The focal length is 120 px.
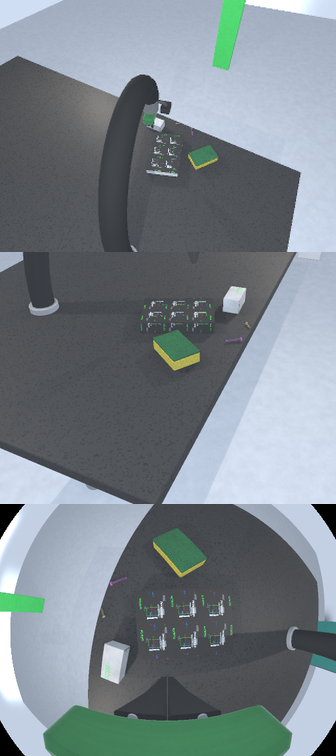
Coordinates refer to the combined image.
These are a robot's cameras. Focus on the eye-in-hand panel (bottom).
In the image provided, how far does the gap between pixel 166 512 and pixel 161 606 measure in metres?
0.324

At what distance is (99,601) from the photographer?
3.860 ft

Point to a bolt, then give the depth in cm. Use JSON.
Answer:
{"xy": [117, 581], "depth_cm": 25.2}

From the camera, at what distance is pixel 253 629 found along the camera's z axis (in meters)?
0.271

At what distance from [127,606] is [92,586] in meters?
1.296

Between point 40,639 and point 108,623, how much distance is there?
2.280m

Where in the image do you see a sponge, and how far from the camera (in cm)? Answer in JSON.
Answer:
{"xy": [179, 552], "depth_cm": 22.3}

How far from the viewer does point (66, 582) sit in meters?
1.147

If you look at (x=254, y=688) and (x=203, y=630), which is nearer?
(x=203, y=630)

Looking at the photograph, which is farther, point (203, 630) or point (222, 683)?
point (222, 683)

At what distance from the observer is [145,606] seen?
23.1cm

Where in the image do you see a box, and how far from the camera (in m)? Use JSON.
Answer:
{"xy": [114, 661], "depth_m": 0.227}

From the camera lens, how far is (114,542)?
112.5 cm

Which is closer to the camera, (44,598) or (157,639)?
(157,639)

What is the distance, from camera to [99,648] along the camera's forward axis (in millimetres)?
269

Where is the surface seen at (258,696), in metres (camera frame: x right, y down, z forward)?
(0.324, 0.237, 0.287)

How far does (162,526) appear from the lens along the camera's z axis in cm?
24.9

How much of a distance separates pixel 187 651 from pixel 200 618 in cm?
7.3

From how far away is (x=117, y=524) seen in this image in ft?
3.613

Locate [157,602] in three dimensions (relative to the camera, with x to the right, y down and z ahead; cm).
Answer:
(-2.0, -5.4, 23.0)
